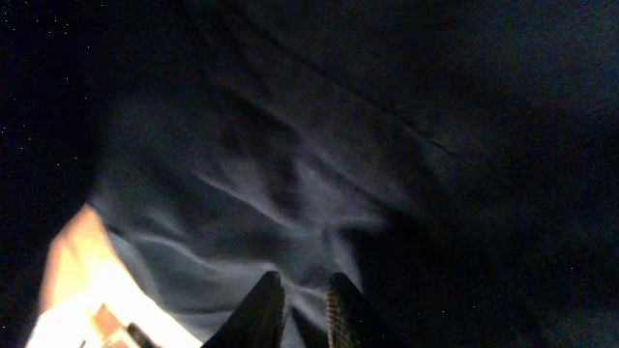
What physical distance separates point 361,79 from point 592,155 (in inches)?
2.36

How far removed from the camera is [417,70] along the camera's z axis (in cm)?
8.4

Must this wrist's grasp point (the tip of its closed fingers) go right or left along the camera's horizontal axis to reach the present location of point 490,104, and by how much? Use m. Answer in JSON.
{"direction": "right", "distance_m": 0.047}

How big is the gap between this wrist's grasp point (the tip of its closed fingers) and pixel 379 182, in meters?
0.042

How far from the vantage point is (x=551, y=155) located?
0.078 m

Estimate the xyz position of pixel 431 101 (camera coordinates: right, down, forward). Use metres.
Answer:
(0.035, -0.020, 0.087)

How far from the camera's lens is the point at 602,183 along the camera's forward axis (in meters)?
0.074

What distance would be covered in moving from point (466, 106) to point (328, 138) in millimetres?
45

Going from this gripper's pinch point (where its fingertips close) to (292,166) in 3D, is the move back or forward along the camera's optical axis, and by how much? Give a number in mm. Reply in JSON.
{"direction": "forward", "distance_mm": 30}

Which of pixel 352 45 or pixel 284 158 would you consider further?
pixel 284 158

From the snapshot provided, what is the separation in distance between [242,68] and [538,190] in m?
0.102

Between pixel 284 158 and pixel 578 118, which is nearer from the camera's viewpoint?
pixel 578 118

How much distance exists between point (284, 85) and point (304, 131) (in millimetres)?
18

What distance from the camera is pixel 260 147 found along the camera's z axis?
0.128 meters

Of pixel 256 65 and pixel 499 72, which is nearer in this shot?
pixel 499 72

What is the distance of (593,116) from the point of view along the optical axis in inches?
2.73

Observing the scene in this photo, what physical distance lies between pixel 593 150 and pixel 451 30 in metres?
0.043

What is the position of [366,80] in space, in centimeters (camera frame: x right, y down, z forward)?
(1.8, -2.8, 9.4)

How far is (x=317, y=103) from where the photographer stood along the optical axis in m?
0.107

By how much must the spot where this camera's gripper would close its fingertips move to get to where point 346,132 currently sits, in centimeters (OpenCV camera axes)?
(1.4, -4.8, 1.2)

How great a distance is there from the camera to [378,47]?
0.282ft

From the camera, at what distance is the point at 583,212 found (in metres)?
0.079

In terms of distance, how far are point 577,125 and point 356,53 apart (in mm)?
57

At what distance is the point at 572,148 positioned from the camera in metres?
0.075

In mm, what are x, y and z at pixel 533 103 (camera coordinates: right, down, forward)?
(54, -17, 74)
